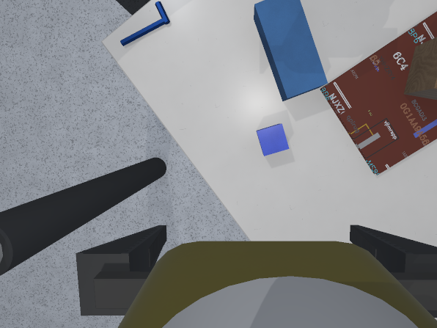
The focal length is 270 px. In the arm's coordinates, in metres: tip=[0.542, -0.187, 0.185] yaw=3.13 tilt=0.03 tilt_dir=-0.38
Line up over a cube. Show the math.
Cube: pixel (272, 139)
Going straight down, the gripper lands at: (252, 169)
Offset right in the picture ≈ 0.025 m
Offset up in the picture ≈ 0.043 m
Picture right, in the arm's axes = (cos(yaw), sin(yaw)) = (cos(3.13), sin(3.13)) = (-1.000, 0.012)
Picture up, in the arm's axes = (-sin(yaw), cos(yaw)) = (-0.012, -1.000)
Move = offset right · picture right + offset up · picture up = 0.025 · (-1.000, 0.012) + 0.043 · (-0.012, -1.000) = (-0.026, -0.043) m
New position = tip + move = (0.542, -0.187) + (-0.026, -0.043) = (0.516, -0.230) m
Distance to move = √((-0.026)² + (-0.043)²) = 0.050 m
Lined up before moving (within 0.02 m)? 0.050 ≥ 0.02, so no
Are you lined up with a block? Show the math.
Block: pixel (289, 45)
Going straight down, the gripper lands at: (252, 169)
Offset right in the picture ≈ 0.043 m
Offset up in the picture ≈ 0.156 m
Picture right, in the arm's axes = (cos(yaw), sin(yaw)) = (cos(3.13), sin(3.13)) = (-1.000, 0.012)
Picture up, in the arm's axes = (-sin(yaw), cos(yaw)) = (-0.012, -1.000)
Move = offset right · picture right + offset up · picture up = 0.043 · (-1.000, 0.012) + 0.156 · (-0.012, -1.000) = (-0.045, -0.155) m
New position = tip + move = (0.542, -0.187) + (-0.045, -0.155) = (0.497, -0.342) m
Distance to move = √((-0.045)² + (-0.155)²) = 0.161 m
Lined up (within 0.02 m)? 0.161 ≥ 0.02, so no
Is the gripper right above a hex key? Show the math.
Hex key: pixel (150, 27)
Going straight down, the gripper lands at: (252, 169)
Offset right in the picture ≈ -0.136 m
Offset up in the picture ≈ 0.193 m
Picture right, in the arm's axes = (cos(yaw), sin(yaw)) = (cos(3.13), sin(3.13)) = (-1.000, 0.012)
Picture up, in the arm's axes = (-sin(yaw), cos(yaw)) = (-0.012, -1.000)
Move = offset right · picture right + offset up · picture up = -0.136 · (-1.000, 0.012) + 0.193 · (-0.012, -1.000) = (0.134, -0.195) m
New position = tip + move = (0.542, -0.187) + (0.134, -0.195) = (0.676, -0.382) m
Distance to move = √(0.134² + (-0.195)²) = 0.237 m
Lined up (within 0.02 m)? 0.237 ≥ 0.02, so no
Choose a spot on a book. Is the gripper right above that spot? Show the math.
Book: pixel (384, 101)
Going straight down, the gripper lands at: (252, 169)
Offset right in the picture ≈ 0.174 m
Offset up in the picture ≈ 0.090 m
Picture right, in the arm's axes = (cos(yaw), sin(yaw)) = (cos(3.13), sin(3.13)) = (-1.000, 0.012)
Picture up, in the arm's axes = (-sin(yaw), cos(yaw)) = (-0.012, -1.000)
Move = offset right · picture right + offset up · picture up = 0.174 · (-1.000, 0.012) + 0.090 · (-0.012, -1.000) = (-0.175, -0.088) m
New position = tip + move = (0.542, -0.187) + (-0.175, -0.088) = (0.367, -0.275) m
Distance to move = √((-0.175)² + (-0.088)²) = 0.196 m
Lined up (within 0.02 m)? 0.196 ≥ 0.02, so no
